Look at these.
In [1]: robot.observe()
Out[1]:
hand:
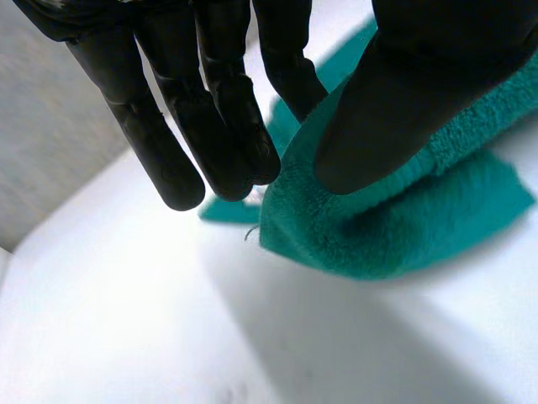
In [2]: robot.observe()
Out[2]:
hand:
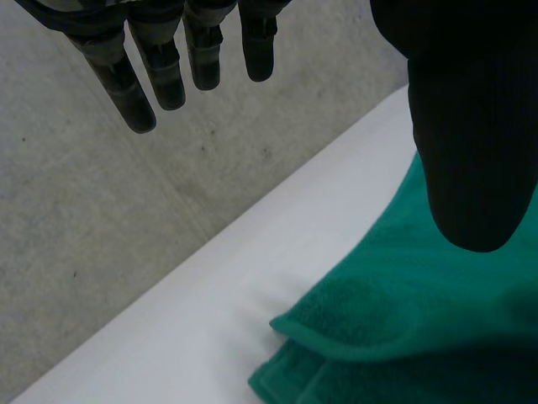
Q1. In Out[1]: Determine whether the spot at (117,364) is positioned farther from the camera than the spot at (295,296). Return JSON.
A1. {"result": true}

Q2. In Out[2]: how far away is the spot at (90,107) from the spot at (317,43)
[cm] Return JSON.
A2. {"result_cm": 51.5}

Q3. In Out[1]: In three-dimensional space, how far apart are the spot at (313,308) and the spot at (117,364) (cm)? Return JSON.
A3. {"result_cm": 17.9}

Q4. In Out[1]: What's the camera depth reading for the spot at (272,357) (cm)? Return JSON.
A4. {"result_cm": 20.5}

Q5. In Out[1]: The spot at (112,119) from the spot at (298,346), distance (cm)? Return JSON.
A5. {"result_cm": 57.5}

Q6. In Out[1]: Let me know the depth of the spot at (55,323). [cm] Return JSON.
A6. {"result_cm": 36.2}

